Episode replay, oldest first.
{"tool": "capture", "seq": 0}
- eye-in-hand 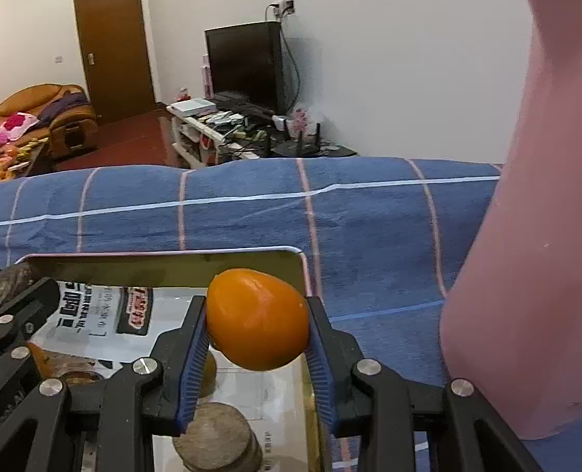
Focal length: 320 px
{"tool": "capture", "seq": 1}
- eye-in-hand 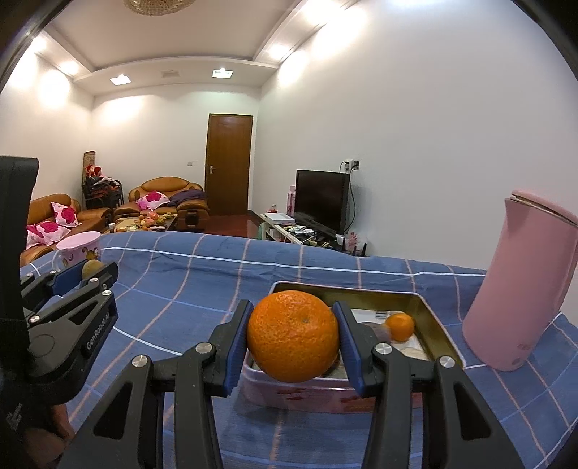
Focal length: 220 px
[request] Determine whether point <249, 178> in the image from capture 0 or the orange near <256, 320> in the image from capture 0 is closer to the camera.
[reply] Looks like the orange near <256, 320> in the image from capture 0.
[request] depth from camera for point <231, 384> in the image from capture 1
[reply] That's 6.4cm.
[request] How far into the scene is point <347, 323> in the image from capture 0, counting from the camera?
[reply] Approximately 19.3cm.
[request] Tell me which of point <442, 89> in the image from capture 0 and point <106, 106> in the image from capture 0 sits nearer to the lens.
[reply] Point <442, 89> in the image from capture 0, by the look of it.
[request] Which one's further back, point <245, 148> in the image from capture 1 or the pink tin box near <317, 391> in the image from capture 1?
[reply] Point <245, 148> in the image from capture 1.
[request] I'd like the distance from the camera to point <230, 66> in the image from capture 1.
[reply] Around 267.1cm.
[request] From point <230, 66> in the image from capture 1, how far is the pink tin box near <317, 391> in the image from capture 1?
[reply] Best guess: 418.4cm.
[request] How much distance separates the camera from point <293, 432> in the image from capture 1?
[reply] Depth: 13.2cm.
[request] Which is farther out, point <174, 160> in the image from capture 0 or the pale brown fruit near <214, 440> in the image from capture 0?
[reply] I'd go with point <174, 160> in the image from capture 0.
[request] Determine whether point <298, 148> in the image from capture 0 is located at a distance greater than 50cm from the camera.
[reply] yes
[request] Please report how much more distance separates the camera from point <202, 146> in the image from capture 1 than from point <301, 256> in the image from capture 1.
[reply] by 333.3cm
